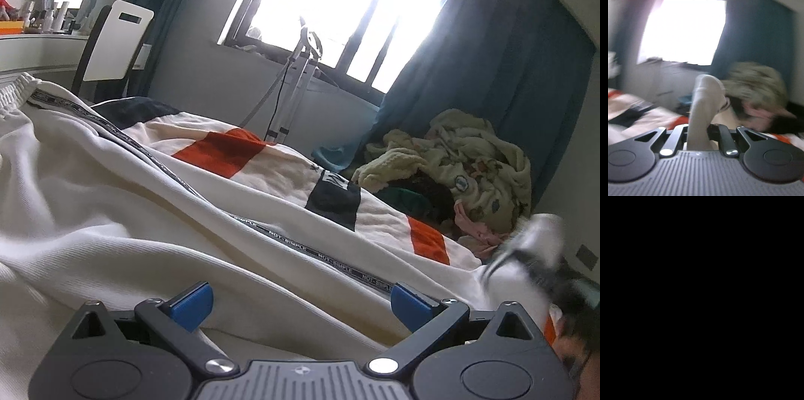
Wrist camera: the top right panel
* **the surface at (715, 12) camera depth:** 144.2 centimeters
* **measured depth of the surface at (675, 67):** 147.7 centimeters
* **camera range to the surface at (730, 94):** 115.5 centimeters
